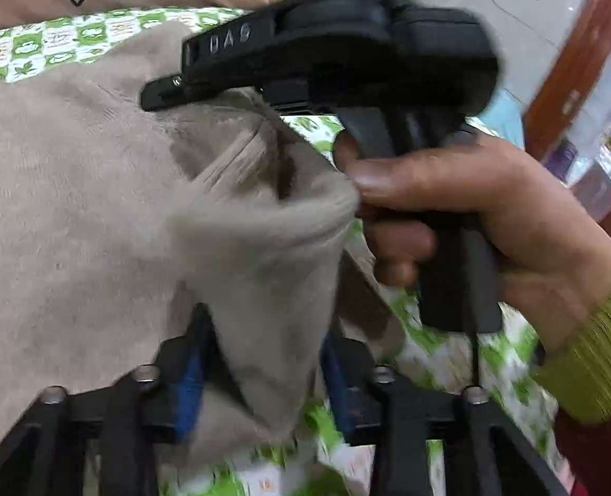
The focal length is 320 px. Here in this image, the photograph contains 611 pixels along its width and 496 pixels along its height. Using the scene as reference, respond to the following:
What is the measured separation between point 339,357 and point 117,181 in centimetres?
12.3

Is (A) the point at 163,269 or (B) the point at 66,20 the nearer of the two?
(A) the point at 163,269

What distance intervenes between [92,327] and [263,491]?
9.8cm

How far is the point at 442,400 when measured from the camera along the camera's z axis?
73mm

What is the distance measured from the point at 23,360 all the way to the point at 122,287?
0.173ft

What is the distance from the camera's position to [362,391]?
0.254ft

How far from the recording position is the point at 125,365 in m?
0.102

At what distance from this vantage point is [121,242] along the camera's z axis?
120 millimetres

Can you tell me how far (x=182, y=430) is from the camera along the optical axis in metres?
0.063

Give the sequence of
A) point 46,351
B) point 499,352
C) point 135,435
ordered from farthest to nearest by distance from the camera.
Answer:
point 499,352 > point 46,351 > point 135,435

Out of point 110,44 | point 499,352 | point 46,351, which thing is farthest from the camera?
point 110,44

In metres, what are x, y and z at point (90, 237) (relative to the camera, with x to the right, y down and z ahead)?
(-0.090, -0.003, 0.115)

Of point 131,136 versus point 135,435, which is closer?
point 135,435

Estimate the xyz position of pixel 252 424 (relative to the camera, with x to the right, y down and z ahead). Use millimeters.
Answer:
(-17, 65, 106)

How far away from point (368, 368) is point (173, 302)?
0.078 meters

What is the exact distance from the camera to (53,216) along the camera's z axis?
11.1 cm

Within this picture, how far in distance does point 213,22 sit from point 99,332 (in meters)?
0.427

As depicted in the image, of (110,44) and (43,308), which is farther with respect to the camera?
(110,44)

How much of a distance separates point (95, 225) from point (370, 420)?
0.127m

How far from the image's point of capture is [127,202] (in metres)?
0.129

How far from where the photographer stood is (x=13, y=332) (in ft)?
0.272

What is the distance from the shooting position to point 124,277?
0.115 m

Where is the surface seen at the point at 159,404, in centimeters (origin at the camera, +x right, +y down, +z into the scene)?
(-3.4, 3.9, 6.6)
